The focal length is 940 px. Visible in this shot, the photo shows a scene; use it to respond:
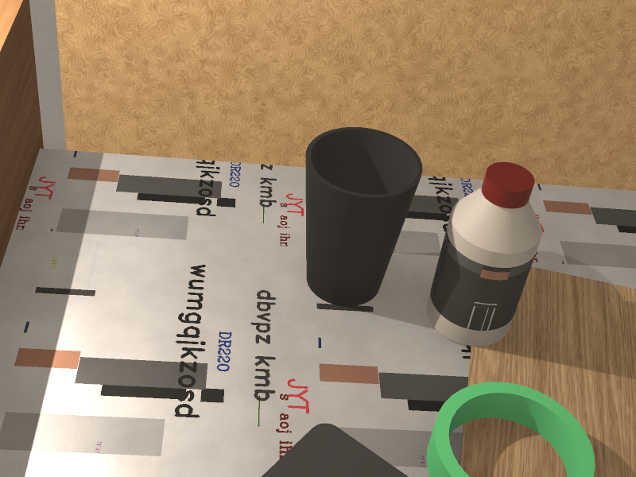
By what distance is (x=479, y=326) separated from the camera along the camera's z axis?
24.35 inches

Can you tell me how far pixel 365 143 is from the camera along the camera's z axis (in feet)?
2.073

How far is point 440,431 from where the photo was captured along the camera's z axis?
0.543m

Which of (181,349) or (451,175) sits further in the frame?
(451,175)

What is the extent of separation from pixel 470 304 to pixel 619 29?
1.398ft

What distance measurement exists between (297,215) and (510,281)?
0.189 m

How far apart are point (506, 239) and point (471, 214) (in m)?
0.027

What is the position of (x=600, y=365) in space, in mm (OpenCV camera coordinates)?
(189, 85, 630)

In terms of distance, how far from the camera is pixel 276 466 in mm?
531

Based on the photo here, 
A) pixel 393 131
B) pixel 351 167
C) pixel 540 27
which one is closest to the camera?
pixel 351 167

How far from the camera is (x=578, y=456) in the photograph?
0.543m

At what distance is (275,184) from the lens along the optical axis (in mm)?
744

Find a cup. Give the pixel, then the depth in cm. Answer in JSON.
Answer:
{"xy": [351, 219], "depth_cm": 58.7}

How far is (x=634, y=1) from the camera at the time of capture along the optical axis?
0.883m

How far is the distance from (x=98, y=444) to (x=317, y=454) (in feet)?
0.414

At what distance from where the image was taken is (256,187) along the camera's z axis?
73.8 cm

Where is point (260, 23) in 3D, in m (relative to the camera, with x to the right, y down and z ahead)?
(-0.054, -0.202, 0.887)

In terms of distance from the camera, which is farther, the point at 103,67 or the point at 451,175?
the point at 451,175
